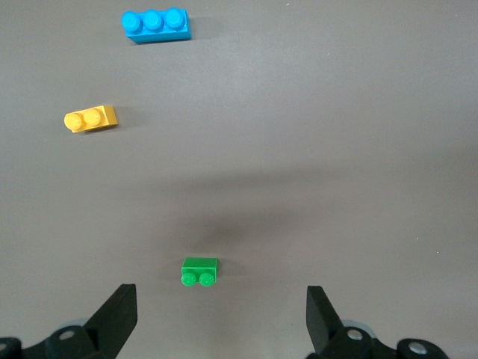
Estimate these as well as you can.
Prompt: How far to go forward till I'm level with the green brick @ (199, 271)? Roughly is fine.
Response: Looks like 14 inches.

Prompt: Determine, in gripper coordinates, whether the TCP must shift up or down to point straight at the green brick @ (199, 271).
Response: Go down.

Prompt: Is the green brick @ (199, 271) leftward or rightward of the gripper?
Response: Left, as far as I can tell.

